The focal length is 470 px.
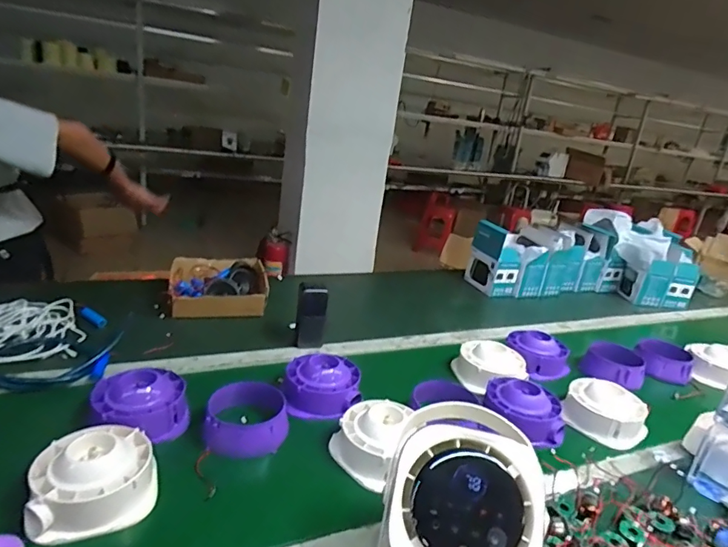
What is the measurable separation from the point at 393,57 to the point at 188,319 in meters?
1.59

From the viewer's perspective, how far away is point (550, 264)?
1.34m

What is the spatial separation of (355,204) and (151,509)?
1.97 metres

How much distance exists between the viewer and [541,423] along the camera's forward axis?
757 millimetres

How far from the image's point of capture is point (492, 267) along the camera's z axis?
131.1 cm

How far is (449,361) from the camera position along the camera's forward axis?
0.99 meters

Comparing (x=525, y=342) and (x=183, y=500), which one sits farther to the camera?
(x=525, y=342)

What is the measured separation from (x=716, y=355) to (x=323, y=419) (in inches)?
36.19

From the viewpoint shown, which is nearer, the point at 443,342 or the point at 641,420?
the point at 641,420

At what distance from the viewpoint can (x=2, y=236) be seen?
103.2cm

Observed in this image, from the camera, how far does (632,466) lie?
2.425 feet

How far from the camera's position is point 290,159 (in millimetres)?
2286

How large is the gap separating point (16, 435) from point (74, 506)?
25.5 cm

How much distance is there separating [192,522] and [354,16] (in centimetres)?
190.2

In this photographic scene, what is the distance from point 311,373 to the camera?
793mm

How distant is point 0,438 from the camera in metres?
0.67

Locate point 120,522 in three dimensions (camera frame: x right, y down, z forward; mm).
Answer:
(-280, 285, 538)

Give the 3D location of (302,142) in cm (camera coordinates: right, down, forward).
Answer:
(-28.7, -61.0, 219.2)

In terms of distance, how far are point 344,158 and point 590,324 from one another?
1.40 meters

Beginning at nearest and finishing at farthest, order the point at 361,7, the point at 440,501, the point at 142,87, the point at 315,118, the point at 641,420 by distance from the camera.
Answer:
the point at 440,501 < the point at 641,420 < the point at 361,7 < the point at 315,118 < the point at 142,87

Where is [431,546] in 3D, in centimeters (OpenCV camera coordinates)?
(6.2, 25.0, 43.1)

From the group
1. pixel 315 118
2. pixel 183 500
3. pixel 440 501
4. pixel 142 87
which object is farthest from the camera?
pixel 142 87

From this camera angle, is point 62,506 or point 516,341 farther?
point 516,341
